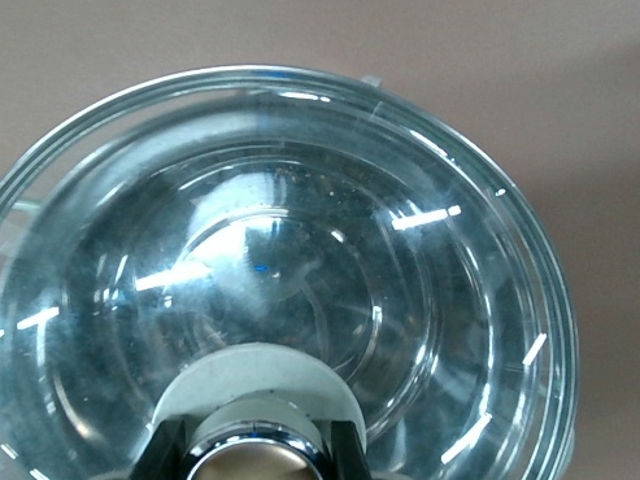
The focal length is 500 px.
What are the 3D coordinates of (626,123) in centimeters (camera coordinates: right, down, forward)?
(20.5, -7.8, 35.1)

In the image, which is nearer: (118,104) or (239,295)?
(118,104)

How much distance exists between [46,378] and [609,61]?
38.1 centimetres

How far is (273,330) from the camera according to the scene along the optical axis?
272 millimetres

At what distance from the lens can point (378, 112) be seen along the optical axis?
20.3 cm

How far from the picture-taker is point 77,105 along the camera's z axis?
317mm

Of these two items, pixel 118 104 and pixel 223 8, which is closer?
pixel 118 104

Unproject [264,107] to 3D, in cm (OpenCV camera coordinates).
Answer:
(-2.3, -5.3, 20.2)

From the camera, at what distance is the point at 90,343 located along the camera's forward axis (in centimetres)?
22.9

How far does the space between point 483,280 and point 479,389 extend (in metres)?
0.049

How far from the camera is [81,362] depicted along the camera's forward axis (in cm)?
22.5

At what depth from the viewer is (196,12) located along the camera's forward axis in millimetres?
316

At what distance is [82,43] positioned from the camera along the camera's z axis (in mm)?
312

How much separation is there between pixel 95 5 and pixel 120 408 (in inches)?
9.62

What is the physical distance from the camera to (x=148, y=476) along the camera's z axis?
0.395 feet

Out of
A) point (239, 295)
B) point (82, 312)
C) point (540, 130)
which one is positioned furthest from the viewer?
point (540, 130)

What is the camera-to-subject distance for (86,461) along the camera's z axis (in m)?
0.215

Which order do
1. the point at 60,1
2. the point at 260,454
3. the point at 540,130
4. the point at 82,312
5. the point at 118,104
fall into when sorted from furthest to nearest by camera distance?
the point at 540,130 > the point at 60,1 > the point at 82,312 > the point at 118,104 > the point at 260,454

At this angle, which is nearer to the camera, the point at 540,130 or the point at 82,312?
the point at 82,312

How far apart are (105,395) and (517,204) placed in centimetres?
20.2

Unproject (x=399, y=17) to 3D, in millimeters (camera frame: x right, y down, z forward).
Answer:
(50, -142, 328)

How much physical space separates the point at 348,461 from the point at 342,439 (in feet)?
0.042

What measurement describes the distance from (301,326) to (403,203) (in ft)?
0.305
